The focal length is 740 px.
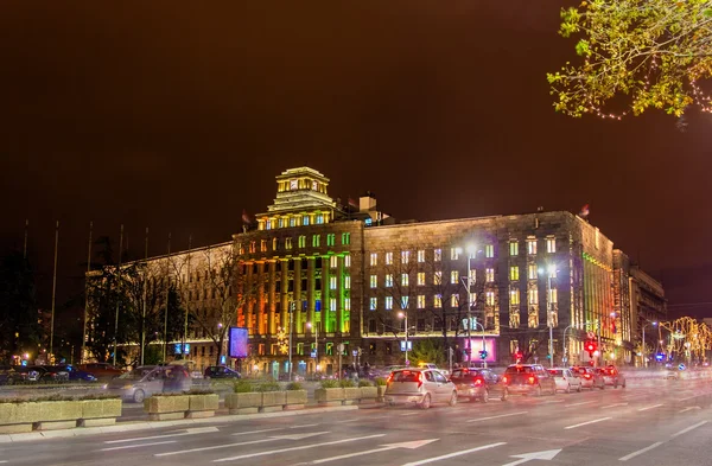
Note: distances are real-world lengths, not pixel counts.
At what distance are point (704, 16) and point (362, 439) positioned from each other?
40.1 feet

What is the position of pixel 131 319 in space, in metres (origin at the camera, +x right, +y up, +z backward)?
(-24.38, -9.39, -79.75)

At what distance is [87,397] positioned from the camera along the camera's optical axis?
2116cm

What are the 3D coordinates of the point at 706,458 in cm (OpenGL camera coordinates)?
(700, -450, -1469)

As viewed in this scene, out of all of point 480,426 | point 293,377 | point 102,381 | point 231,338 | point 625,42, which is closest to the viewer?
point 625,42

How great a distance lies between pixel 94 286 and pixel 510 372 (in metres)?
51.3

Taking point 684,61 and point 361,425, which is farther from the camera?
point 361,425

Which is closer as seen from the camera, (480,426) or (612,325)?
(480,426)

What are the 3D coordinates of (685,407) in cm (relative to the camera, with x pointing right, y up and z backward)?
(1379, -730, -3080)

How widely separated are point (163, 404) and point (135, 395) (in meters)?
13.4

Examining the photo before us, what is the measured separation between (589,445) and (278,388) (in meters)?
14.4

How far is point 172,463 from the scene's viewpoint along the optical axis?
13.9m

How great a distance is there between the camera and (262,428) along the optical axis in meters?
21.2

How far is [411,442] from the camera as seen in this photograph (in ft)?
56.0

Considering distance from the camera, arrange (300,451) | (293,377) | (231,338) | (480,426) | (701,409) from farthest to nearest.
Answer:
1. (293,377)
2. (231,338)
3. (701,409)
4. (480,426)
5. (300,451)

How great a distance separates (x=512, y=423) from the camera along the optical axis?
22375 mm

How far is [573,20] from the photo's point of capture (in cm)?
1007

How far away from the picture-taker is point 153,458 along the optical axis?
1452cm

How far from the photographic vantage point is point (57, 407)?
788 inches

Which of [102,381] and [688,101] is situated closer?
[688,101]

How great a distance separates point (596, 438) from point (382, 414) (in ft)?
33.5

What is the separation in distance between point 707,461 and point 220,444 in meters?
10.4

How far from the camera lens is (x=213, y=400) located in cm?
2456
